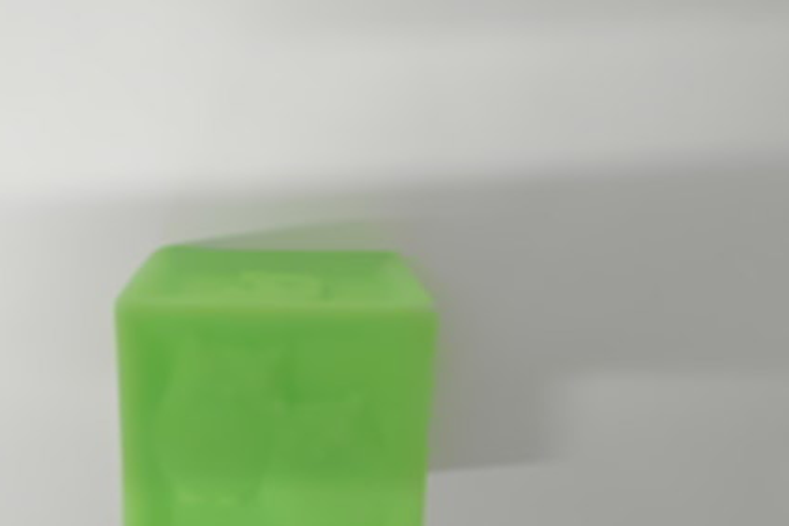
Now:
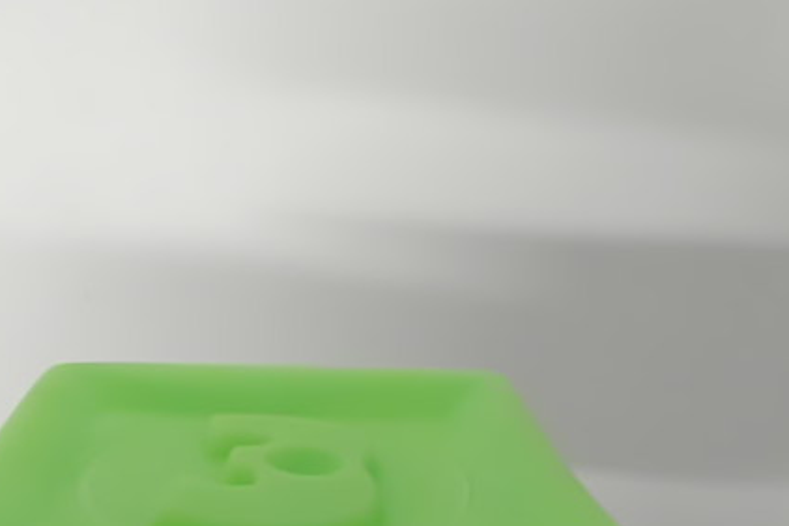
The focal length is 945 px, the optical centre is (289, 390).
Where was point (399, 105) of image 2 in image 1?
[79, 238]
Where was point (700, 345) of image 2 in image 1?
[451, 423]
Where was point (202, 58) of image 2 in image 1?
out of view
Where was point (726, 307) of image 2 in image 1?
[468, 381]
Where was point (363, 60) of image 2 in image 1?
[30, 201]
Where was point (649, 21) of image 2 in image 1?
[312, 112]
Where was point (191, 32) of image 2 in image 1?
out of view
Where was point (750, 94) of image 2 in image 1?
[436, 166]
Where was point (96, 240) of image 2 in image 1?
out of view
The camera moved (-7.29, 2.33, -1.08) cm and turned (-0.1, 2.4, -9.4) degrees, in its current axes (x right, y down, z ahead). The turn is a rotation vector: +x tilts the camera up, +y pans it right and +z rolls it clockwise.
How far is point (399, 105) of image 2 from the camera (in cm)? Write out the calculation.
Match in image 1: (79, 238)
Lens distortion: small
Without the rotation = (79, 238) rotated by (0.1, -2.4, 9.4) degrees = (65, 199)
Parallax in x = 65 - 399 = -334 px
Pixels from centre = 65 - 289 = -224 px
Depth = (focal length * move right - pixels from centre * move ahead) / parallax = (945 * (-7.29) - (-224) * (-1.08)) / (-334) = (-6889.05 - 241.92) / (-334) = -7130.97 / (-334) = 21.4 cm
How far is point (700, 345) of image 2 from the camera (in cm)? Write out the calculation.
Match in image 1: (451, 423)
Lens distortion: small
Without the rotation = (451, 423) rotated by (0.1, -2.4, 9.4) degrees = (403, 444)
Parallax in x = 403 - 700 = -297 px
Pixels from centre = 403 - 289 = 114 px
Depth = (focal length * move right - pixels from centre * move ahead) / parallax = (945 * (-7.29) - 114 * (-1.08)) / (-297) = (-6889.05 - (-123.12)) / (-297) = -6765.93 / (-297) = 22.8 cm
